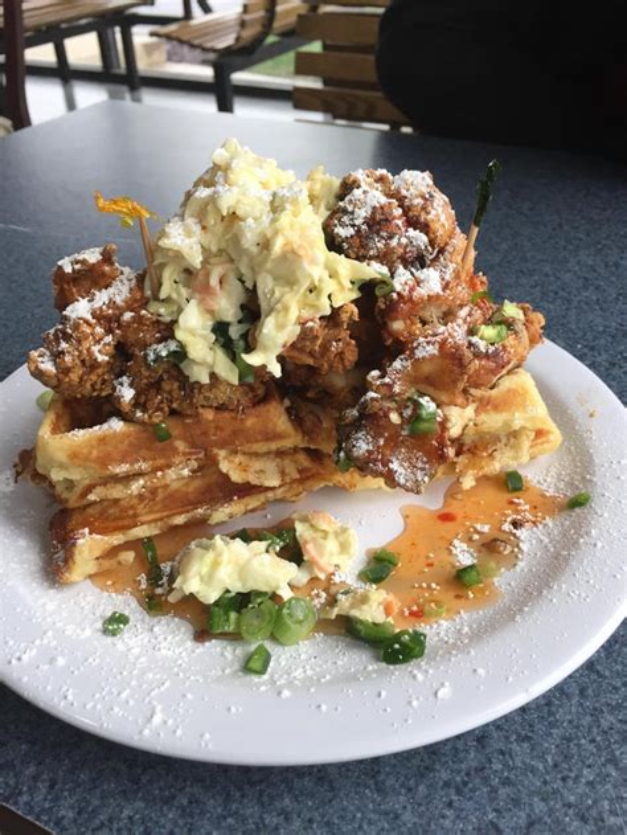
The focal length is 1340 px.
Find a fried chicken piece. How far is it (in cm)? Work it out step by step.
Position in the image: (434, 383)
Edges: (357, 467), (527, 306)
Size in the image = sqrt((527 - 357)^2 + (467 - 306)^2) = 234 px
Actual size ≈ 8.2 cm
Depth = focal length * actual size / size in the image = 1340 * 8.2 / 234 = 47.0 cm
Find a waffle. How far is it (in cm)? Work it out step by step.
Position in the image: (232, 465)
Edges: (33, 481), (549, 421)
Size in the image = sqrt((549 - 33)^2 + (481 - 421)^2) = 519 px
Actual size ≈ 19.1 cm
Depth = focal length * actual size / size in the image = 1340 * 19.1 / 519 = 49.3 cm
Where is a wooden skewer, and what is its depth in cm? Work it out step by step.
Position in the image: (480, 211)
Edges: (462, 274), (495, 160)
Size in the image = sqrt((495 - 462)^2 + (274 - 160)^2) = 119 px
Actual size ≈ 4.1 cm
Depth = focal length * actual size / size in the image = 1340 * 4.1 / 119 = 46.2 cm
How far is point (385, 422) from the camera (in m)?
0.47
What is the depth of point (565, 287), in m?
0.70
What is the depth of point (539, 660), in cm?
42.2
